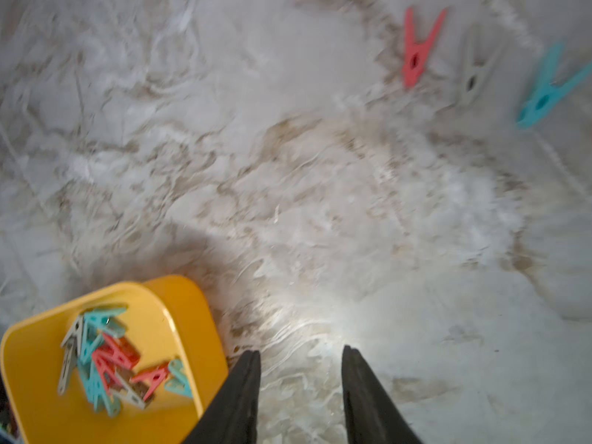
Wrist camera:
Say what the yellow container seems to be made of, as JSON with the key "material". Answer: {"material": "plastic"}
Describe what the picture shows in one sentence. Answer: A gripper's two dark fingers reach over a marbled grey surface, with a yellow bin of colourful clothespins at the lower left and three more clothespins lying at the upper right.
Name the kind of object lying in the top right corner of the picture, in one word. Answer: Clothespin
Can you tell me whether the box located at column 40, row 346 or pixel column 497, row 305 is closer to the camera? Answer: pixel column 497, row 305
